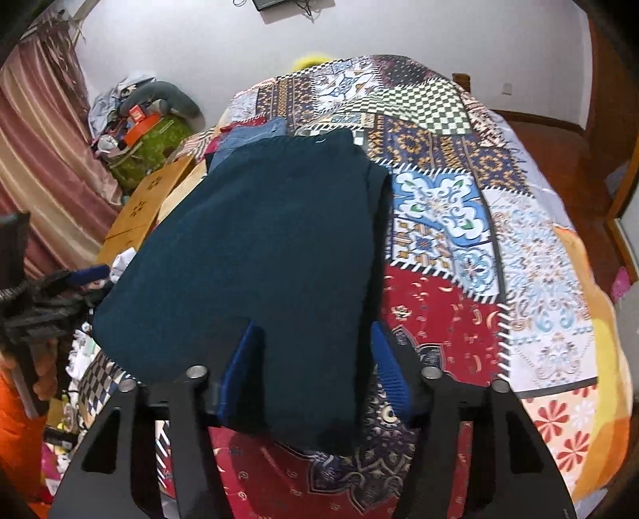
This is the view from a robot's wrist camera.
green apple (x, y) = No green apple in view.
pixel of the cluttered green bag = (148, 139)
the surface at (515, 313)-the surface at (417, 154) closer to camera = The surface at (515, 313).
